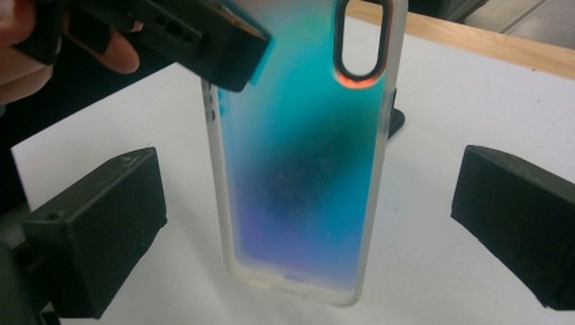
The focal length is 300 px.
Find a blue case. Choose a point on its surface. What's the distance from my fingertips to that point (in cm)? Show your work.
Where the fingertips would meet: at (310, 179), depth ≈ 11.2 cm
Blue case: at (299, 168), depth ≈ 12.8 cm
Forward = object depth − fingertip depth = 12.8 − 11.2 = 1.6 cm
Right of the fingertips ≈ -0.4 cm
Down from the fingertips ≈ -0.4 cm
Straight-line distance = √(forward² + right² + down²) = √(1.6² + (-0.4)² + (-0.4)²) = 1.7 cm
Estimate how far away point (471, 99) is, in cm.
31.1
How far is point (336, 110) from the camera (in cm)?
11.2
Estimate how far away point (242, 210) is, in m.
0.146
